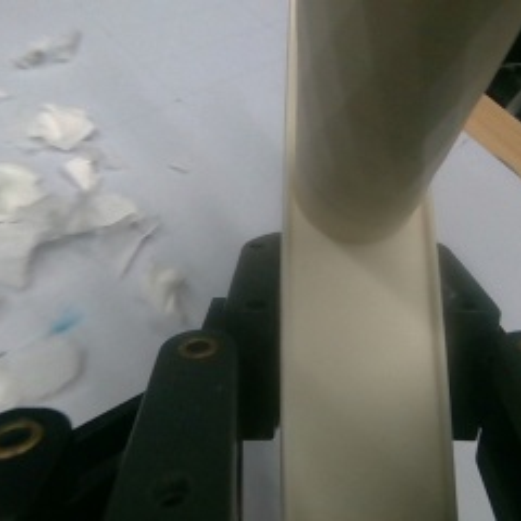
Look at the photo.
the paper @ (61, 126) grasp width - 2.5 centimetres
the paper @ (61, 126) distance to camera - 22.7 centimetres
